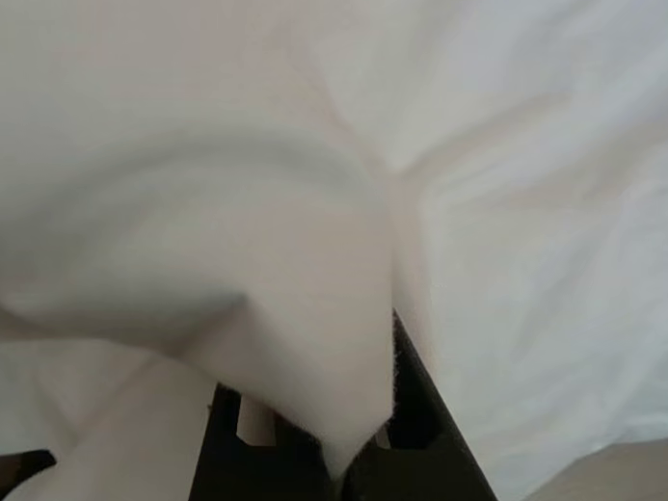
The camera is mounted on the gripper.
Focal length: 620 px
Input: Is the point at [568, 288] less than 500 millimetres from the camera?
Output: yep
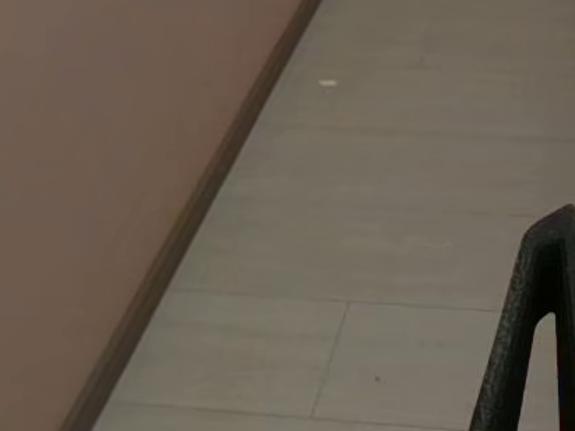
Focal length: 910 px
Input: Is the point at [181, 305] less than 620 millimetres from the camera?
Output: nope
